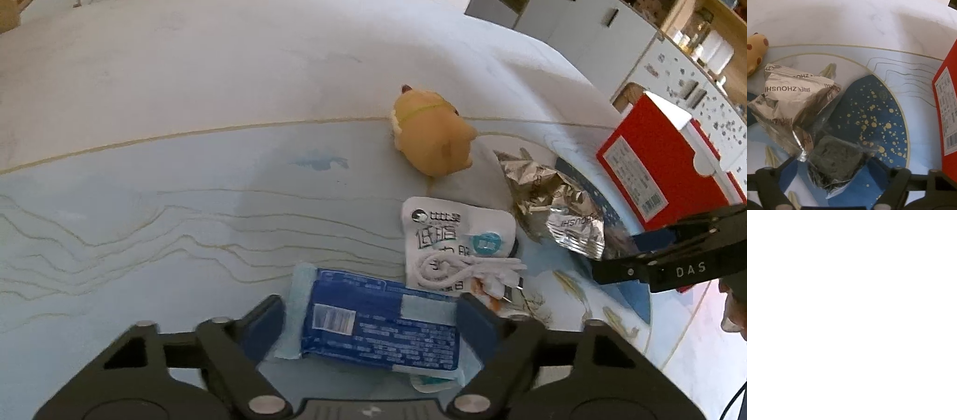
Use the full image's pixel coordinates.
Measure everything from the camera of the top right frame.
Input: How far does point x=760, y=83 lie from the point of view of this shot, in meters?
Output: 0.194 meters
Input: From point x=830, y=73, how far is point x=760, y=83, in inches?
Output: 3.7 inches
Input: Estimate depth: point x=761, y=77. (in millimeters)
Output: 199 millimeters
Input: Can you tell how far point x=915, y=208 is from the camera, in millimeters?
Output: 52 millimeters
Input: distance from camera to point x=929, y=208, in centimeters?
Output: 5.0 centimeters
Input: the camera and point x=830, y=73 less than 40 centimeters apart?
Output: yes
